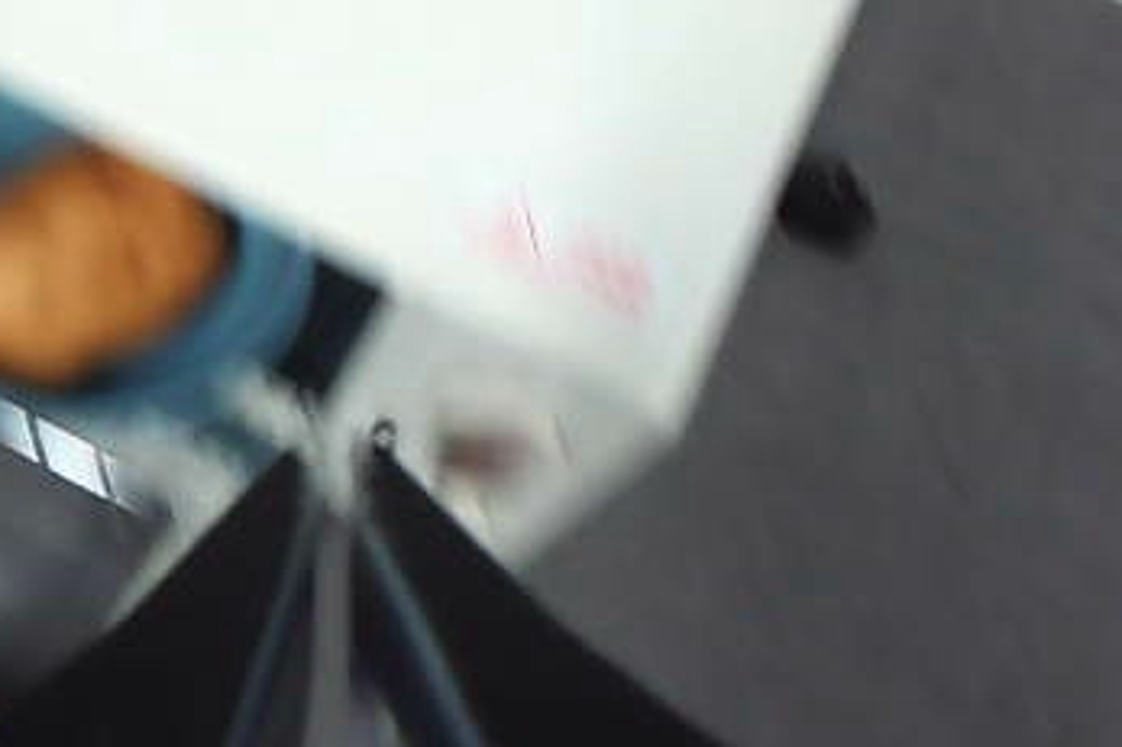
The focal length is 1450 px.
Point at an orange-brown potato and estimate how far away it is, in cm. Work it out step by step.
Pixel: (82, 257)
Edges: (19, 172), (125, 353)
Span in pixels = sqrt((125 - 19)^2 + (353 - 172)^2) = 210 px
Physical span ≈ 5.9 cm
Depth = focal length * physical span / span in pixels = 1450 * 5.9 / 210 = 40.7 cm
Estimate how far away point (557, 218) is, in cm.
35.3
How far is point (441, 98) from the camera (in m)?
0.361
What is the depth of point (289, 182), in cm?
34.8
